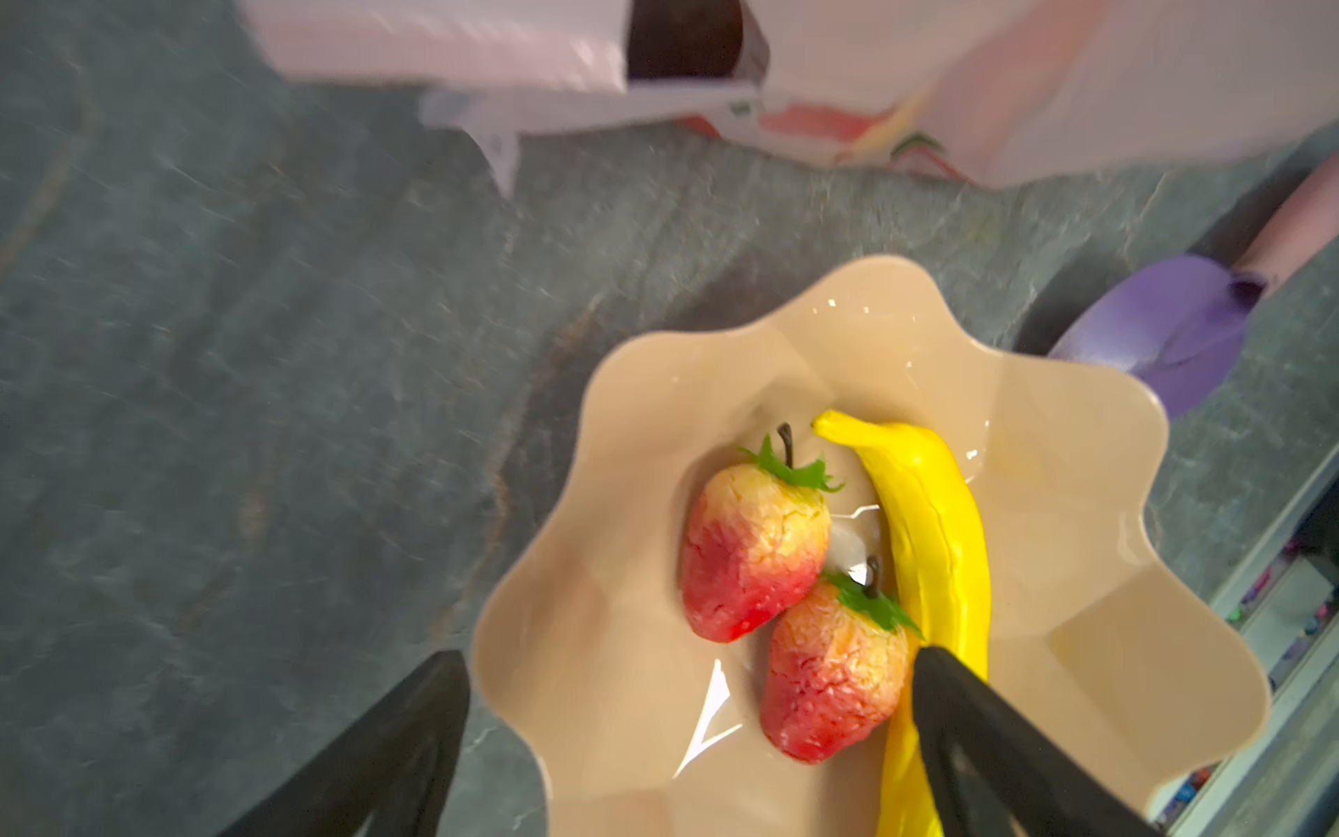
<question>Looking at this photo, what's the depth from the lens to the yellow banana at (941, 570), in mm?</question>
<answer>About 159 mm from the camera.</answer>
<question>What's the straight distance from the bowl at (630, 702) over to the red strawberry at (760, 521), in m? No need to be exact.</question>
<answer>That's roughly 0.09 m.</answer>
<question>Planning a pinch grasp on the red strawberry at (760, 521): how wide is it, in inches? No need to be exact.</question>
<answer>It's about 3 in across.</answer>
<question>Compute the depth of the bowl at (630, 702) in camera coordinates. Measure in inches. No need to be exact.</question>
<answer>Its depth is about 7 in.</answer>
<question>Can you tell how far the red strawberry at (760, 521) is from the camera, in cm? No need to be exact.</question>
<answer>Depth: 16 cm.</answer>
